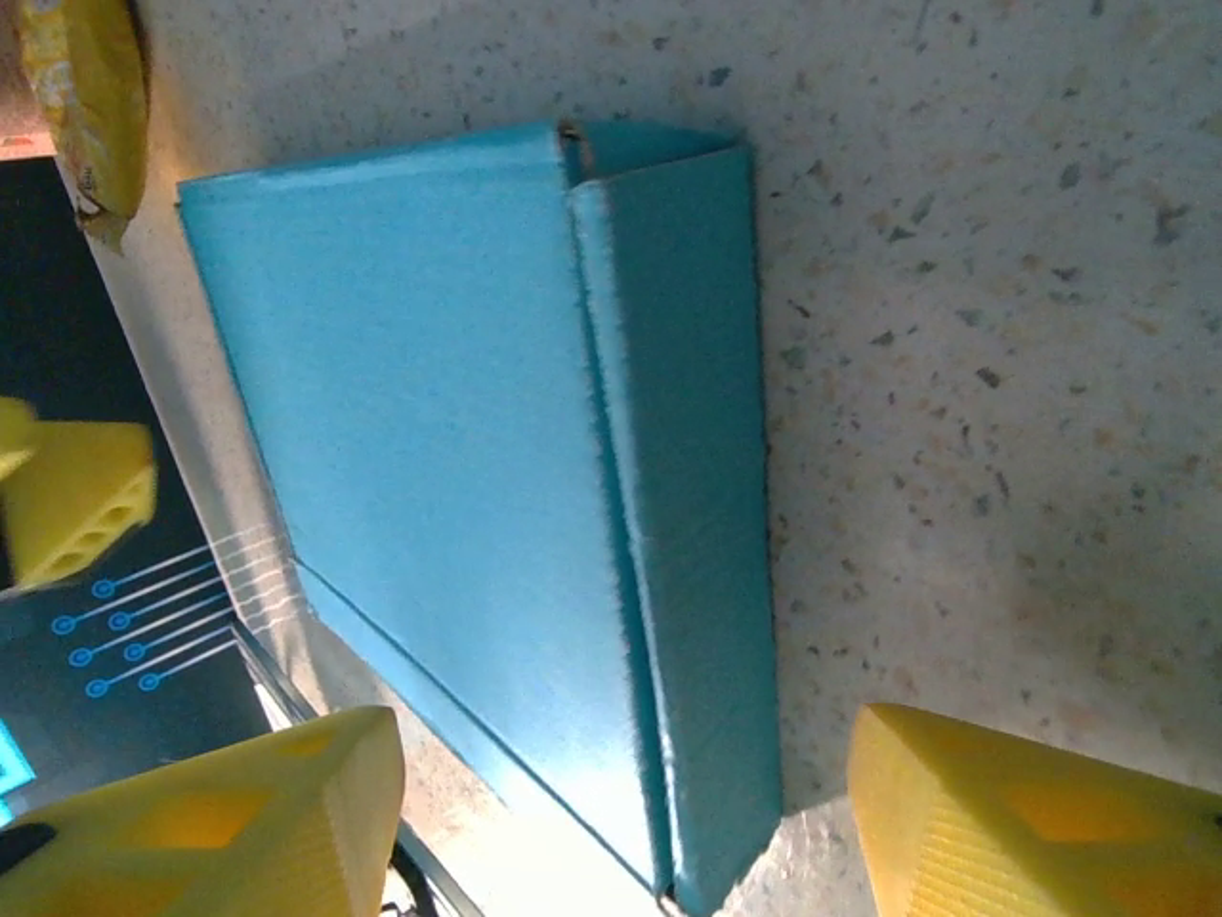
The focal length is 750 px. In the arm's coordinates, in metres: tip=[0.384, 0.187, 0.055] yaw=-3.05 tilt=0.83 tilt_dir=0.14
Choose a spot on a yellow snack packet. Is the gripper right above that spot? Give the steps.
Yellow snack packet: pixel (83, 62)
Spot straight below the gripper: (827, 593)
Gap right in the picture ≈ -0.305 m
Gap up in the picture ≈ 0.078 m
Picture right, in the arm's axes = (cos(yaw), sin(yaw)) = (cos(-3.05), sin(-3.05)) = (-0.996, -0.091)
Picture up, in the arm's axes = (-sin(yaw), cos(yaw)) = (0.091, -0.996)
Move = gap right × picture right + gap up × picture up = -0.305 × (-0.996, -0.091) + 0.078 × (0.091, -0.996) = (0.311, -0.050) m
Goal = tip + move = (0.384, 0.187) + (0.311, -0.050) = (0.695, 0.137) m
Length of the move = √(0.311² + (-0.050)²) = 0.315 m
Lined up (within 0.02 m)? 0.315 ≥ 0.02, so no
